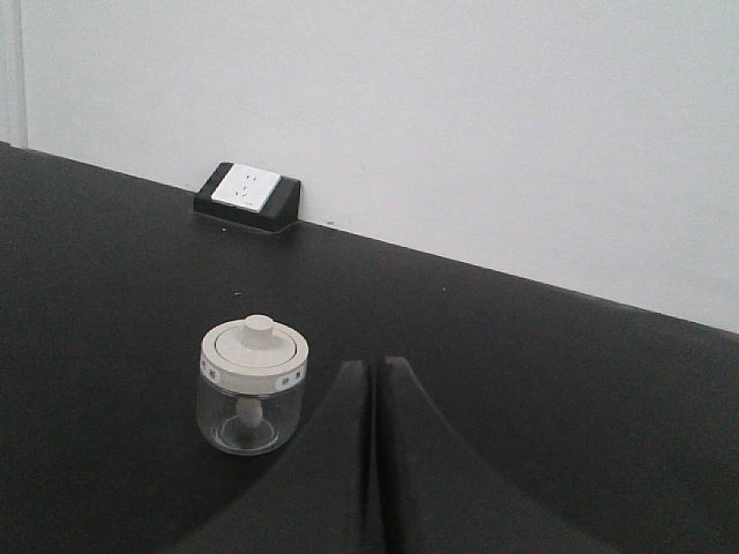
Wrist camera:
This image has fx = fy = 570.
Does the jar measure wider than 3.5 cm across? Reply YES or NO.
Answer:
YES
